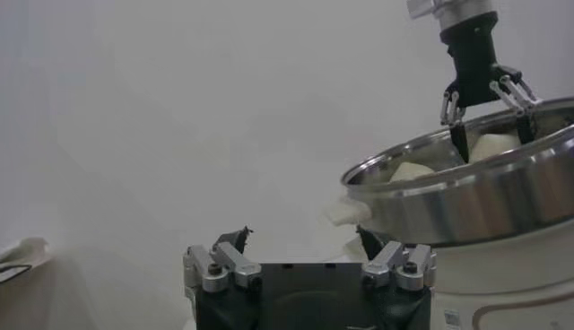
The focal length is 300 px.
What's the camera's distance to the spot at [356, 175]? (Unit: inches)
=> approximately 17.5 in
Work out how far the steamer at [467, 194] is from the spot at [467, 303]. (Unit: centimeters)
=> approximately 10.4 cm
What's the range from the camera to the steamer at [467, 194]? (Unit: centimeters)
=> approximately 25.5 cm
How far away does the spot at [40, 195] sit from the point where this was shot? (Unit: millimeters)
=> approximately 600 mm
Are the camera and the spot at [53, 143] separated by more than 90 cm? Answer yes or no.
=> no
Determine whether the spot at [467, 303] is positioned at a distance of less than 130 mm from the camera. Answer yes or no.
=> no
